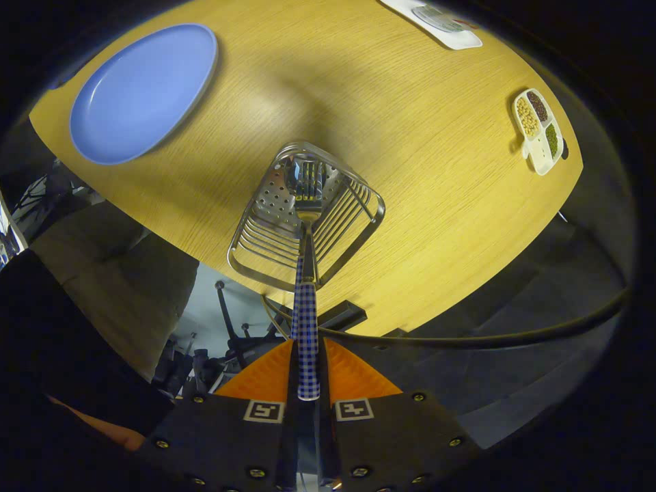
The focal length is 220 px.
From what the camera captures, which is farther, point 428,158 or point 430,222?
point 430,222

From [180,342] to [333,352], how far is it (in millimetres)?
2011

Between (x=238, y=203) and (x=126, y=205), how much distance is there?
0.161m

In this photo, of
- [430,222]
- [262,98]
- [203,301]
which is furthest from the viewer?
[203,301]

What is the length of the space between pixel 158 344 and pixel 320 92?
0.457 meters

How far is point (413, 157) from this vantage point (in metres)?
0.205

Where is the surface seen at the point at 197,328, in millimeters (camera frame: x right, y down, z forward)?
(-926, 675, 1309)

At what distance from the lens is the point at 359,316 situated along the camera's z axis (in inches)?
13.74

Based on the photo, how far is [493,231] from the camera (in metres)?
0.278

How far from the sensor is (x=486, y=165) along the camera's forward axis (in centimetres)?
21.0

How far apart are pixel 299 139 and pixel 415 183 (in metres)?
0.132

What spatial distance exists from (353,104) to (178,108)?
0.543 feet

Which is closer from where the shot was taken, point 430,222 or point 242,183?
point 242,183

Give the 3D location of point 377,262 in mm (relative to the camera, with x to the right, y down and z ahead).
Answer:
(66, 24, 290)

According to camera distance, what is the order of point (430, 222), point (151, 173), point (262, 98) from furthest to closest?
1. point (430, 222)
2. point (151, 173)
3. point (262, 98)

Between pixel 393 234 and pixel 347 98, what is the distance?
0.182 meters

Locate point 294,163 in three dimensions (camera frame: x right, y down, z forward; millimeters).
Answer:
(-27, -82, 181)

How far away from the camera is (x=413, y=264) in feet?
0.986

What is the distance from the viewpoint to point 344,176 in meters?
0.213

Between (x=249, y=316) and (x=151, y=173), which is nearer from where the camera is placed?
(x=151, y=173)

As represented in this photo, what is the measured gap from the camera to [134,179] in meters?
0.176

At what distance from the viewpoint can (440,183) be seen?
0.225m

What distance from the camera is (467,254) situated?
30.1cm
